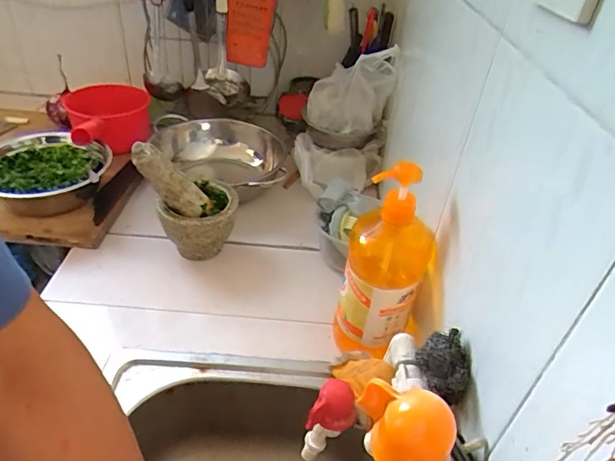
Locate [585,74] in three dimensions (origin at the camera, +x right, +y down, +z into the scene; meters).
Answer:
(0.167, -0.094, 0.284)

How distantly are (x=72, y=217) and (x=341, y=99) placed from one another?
533mm

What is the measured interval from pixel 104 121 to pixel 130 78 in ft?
1.04

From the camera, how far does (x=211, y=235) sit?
691mm

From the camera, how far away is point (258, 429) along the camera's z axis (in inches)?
24.66

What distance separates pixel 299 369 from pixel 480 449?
0.856 feet

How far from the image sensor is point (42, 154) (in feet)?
2.68

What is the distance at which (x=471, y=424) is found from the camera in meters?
0.41

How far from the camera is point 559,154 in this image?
312 millimetres

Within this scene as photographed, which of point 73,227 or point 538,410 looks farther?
point 73,227

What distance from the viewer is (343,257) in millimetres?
733

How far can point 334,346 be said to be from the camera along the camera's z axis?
64.0 centimetres

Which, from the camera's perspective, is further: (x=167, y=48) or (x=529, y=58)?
(x=167, y=48)

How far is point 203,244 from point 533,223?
0.48 m

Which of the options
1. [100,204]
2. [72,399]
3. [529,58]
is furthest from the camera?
[100,204]

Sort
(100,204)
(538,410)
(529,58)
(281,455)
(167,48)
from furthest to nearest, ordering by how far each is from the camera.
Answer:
(167,48), (100,204), (281,455), (529,58), (538,410)

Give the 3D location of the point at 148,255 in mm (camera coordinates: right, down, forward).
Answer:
(-259, 40, 752)

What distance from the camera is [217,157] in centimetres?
98.7

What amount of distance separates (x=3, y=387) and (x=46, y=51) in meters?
1.02

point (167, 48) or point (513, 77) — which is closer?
point (513, 77)

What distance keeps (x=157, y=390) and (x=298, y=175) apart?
0.51m

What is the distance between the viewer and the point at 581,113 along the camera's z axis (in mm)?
286

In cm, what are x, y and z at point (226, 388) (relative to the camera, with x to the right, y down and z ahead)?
(-10.0, 19.7, 57.8)
